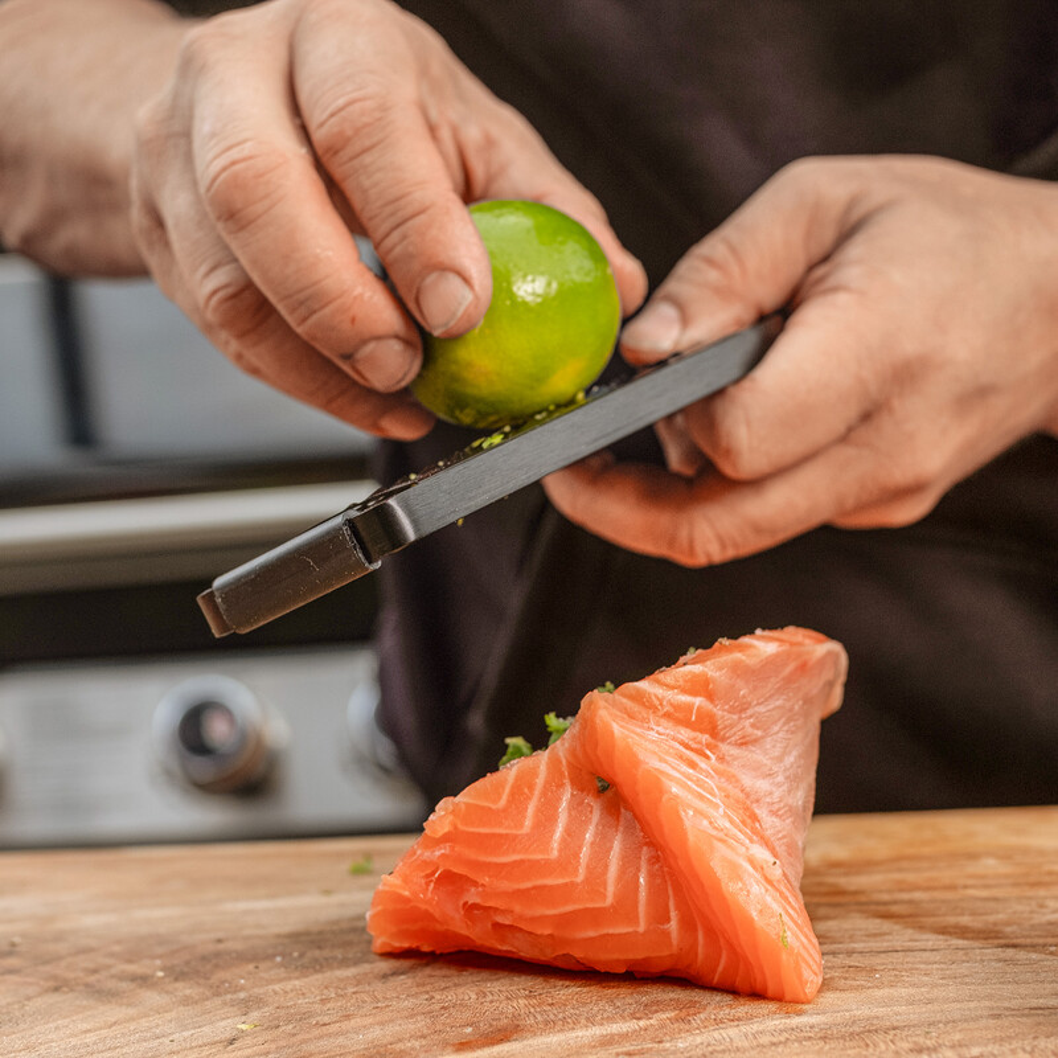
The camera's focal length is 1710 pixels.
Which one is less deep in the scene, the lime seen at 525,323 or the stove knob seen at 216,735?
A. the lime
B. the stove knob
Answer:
A.
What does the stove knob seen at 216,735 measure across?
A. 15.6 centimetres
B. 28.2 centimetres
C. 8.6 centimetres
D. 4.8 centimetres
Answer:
D.
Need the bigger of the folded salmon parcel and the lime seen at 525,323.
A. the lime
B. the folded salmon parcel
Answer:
B.
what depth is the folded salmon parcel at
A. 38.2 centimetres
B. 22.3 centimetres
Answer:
A.
